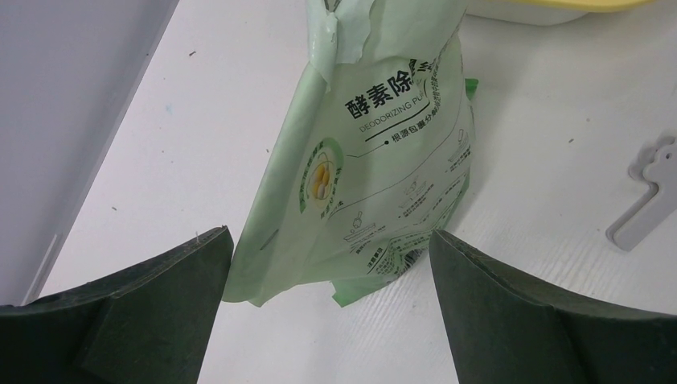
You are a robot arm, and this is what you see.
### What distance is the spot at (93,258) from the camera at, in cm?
Roughly 52.2cm.

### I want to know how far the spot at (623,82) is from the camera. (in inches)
Roughly 12.1in.

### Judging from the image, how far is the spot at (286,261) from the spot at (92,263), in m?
Roughly 0.458m.

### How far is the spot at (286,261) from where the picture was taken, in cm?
Roughly 22.1cm.

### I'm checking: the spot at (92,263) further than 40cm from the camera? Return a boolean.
True

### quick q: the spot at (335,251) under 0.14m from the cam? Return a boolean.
False

